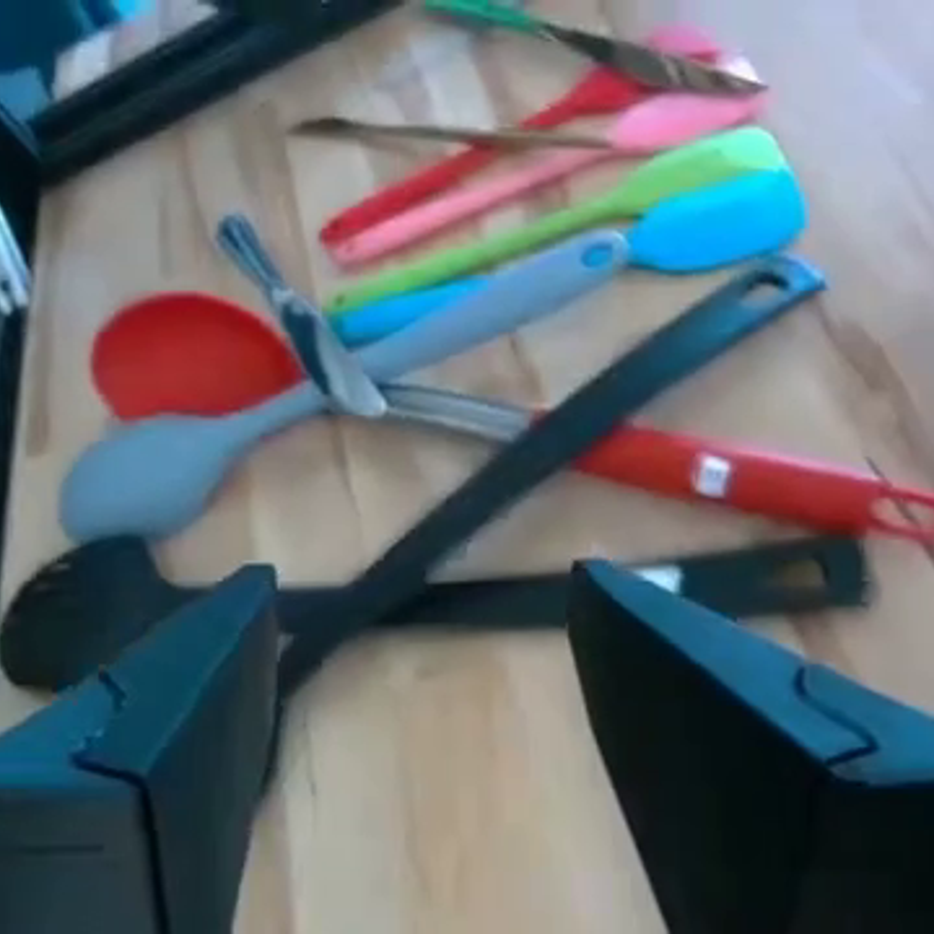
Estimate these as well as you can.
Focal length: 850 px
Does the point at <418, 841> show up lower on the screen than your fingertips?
Yes.

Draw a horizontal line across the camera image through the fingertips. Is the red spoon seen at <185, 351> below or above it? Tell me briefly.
In the camera image, the red spoon seen at <185, 351> is above the fingertips.

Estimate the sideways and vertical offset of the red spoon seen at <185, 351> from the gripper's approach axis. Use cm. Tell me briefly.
You'd move 8.9 cm to the left and 3.1 cm down.

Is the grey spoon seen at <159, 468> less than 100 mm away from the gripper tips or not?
no

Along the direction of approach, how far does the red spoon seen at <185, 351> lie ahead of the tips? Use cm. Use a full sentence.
Along the tool axis, the red spoon seen at <185, 351> sits beyond the tool tip by 27.6 cm.

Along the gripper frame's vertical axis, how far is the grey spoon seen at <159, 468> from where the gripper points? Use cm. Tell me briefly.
You'd move 7.6 cm down.

